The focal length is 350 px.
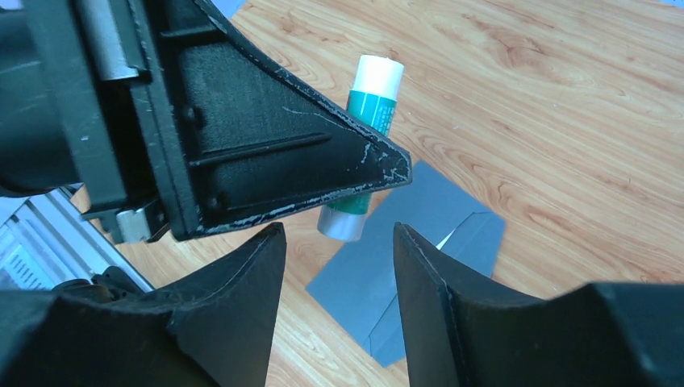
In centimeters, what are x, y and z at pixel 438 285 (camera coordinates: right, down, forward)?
(2.4, 2.3, 8.3)

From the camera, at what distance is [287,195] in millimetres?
125

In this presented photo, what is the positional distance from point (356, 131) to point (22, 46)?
100 millimetres

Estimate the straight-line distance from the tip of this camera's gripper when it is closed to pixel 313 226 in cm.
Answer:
30.3

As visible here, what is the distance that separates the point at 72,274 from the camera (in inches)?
19.32

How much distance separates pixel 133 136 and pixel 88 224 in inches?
20.54

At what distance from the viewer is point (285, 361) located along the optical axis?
1.331 feet

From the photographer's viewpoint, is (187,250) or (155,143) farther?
(187,250)

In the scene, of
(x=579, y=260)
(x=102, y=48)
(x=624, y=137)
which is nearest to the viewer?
(x=102, y=48)

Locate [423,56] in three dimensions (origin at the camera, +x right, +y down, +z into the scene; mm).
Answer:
(123, -194, 497)

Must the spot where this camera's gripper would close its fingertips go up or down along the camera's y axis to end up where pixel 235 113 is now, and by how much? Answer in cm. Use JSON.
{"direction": "up", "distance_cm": 4.4}

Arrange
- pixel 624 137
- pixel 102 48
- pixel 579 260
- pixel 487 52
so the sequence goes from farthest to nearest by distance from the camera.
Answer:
pixel 487 52 > pixel 624 137 > pixel 579 260 > pixel 102 48

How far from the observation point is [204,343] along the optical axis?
64mm

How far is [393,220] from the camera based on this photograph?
43.2 cm

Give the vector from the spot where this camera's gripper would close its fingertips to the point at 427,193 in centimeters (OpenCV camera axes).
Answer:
(11.7, -1.5, 28.5)

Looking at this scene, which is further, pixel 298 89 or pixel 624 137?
pixel 624 137

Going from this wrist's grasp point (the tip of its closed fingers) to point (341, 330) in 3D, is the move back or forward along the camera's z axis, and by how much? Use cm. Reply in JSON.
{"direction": "forward", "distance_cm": 25.5}

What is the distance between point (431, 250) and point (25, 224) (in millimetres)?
672

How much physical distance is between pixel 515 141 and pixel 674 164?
0.169 m

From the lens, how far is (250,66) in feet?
0.370

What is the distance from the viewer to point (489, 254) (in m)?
0.398

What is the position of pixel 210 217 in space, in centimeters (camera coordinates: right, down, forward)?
(-4.1, 0.8, 11.2)

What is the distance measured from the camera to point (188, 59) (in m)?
0.109

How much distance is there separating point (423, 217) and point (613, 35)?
35.4 cm

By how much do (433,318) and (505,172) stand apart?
1.282ft

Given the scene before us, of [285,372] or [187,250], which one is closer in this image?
[285,372]

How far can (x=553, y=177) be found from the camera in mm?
412
